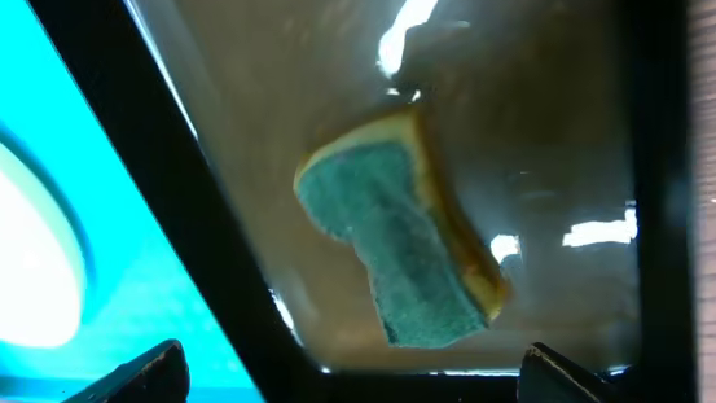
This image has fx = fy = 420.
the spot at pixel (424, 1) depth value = 15 cm.
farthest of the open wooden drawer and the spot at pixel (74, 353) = No open wooden drawer in this image.
